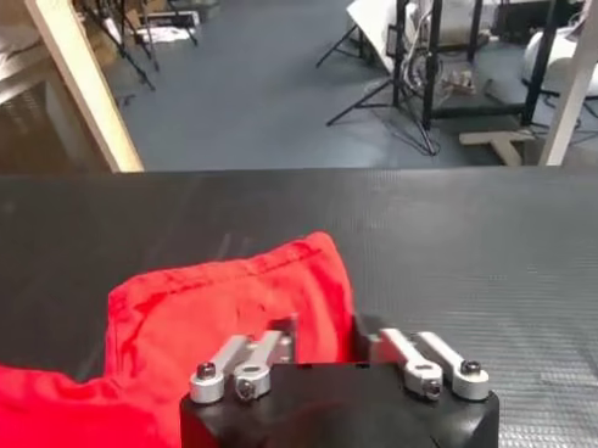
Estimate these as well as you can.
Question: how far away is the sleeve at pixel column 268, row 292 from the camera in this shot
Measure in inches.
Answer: 9.9

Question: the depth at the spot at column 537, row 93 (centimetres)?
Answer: 191.2

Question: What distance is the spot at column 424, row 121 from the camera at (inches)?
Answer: 79.5

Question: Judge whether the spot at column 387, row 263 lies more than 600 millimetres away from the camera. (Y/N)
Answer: N

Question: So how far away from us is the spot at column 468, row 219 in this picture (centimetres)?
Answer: 28.8

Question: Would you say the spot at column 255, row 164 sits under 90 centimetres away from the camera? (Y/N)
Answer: N

